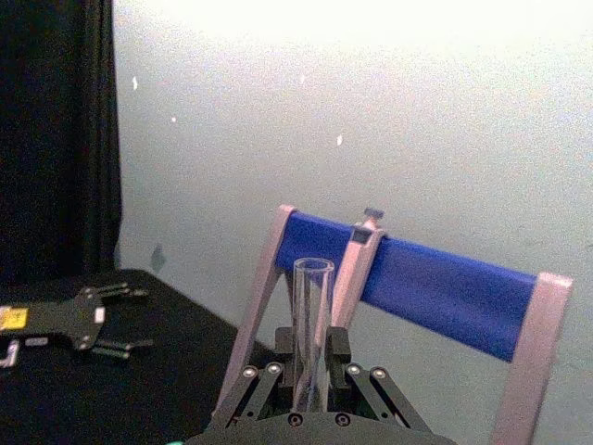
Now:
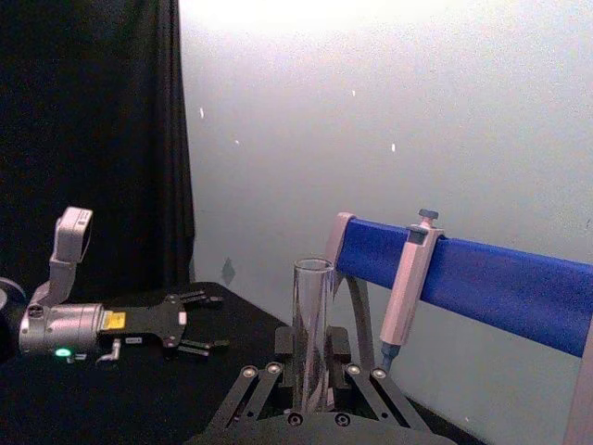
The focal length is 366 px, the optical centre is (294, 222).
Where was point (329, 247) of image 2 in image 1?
[269, 240]
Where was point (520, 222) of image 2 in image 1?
[459, 226]
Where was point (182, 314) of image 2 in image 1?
[99, 311]
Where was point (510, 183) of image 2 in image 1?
[453, 185]
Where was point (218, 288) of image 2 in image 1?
[144, 280]
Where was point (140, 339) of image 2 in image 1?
[45, 340]
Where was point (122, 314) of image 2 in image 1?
[23, 311]
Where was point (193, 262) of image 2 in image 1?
[118, 247]
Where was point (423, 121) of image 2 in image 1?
[372, 116]
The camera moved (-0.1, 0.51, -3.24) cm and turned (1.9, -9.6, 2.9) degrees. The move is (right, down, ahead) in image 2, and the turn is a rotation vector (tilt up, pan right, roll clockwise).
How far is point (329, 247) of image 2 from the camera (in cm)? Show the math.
In image 1: (269, 240)
Lens distortion: small
With the camera's turn undone = (269, 240) rotated by (-1.9, 9.6, -2.9) degrees = (332, 252)
Parallax in y = 252 − 247 = 5 px, too small to triangulate
Estimated depth ≈ 46.7 cm
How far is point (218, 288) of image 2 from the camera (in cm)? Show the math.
In image 1: (144, 280)
Lens distortion: small
With the camera's turn undone = (144, 280) rotated by (-1.9, 9.6, -2.9) degrees = (214, 295)
Parallax in y = 295 − 288 = 7 px, too small to triangulate
Estimated depth ≈ 94.6 cm
